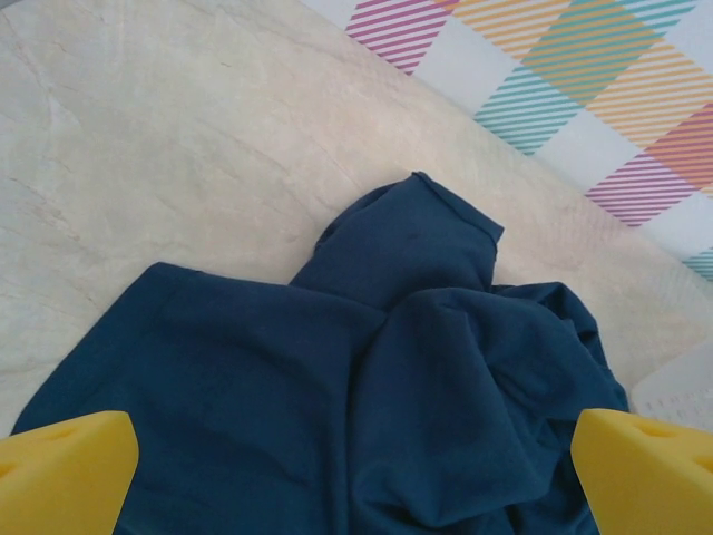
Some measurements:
checking depth order, point (280, 409) or point (508, 62) nearer the camera?

Point (280, 409)

How much further away from here is point (361, 68) than the t-shirt at (368, 368)?

Approx. 206mm

Please tell me the depth of point (525, 327) as seen from the camera.

Approx. 244mm

Using depth, how far is point (280, 409) from the t-shirt at (368, 368)?

Approx. 54mm

Depth of point (359, 427) from the viewer?

Approx. 235mm

